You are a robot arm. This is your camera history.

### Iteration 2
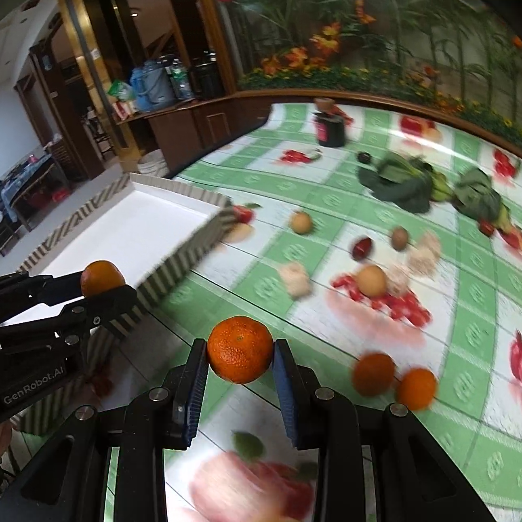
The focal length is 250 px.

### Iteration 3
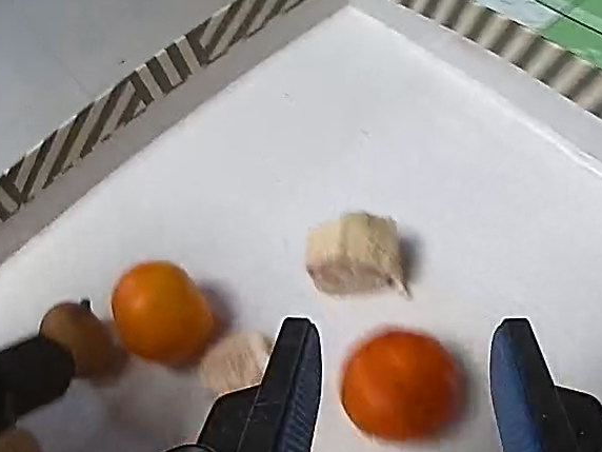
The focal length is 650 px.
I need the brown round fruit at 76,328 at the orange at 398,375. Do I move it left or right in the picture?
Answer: Right.
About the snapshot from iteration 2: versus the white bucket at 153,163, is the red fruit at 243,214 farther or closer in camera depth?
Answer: Closer.
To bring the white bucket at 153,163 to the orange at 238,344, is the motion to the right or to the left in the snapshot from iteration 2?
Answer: Right.
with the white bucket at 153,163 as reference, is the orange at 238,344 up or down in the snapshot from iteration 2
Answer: Down.
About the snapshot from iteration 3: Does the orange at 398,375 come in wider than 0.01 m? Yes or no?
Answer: Yes.
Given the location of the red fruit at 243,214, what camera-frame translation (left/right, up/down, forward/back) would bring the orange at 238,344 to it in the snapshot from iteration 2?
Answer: 0.009 m right; 0.112 m up; 0.183 m forward.
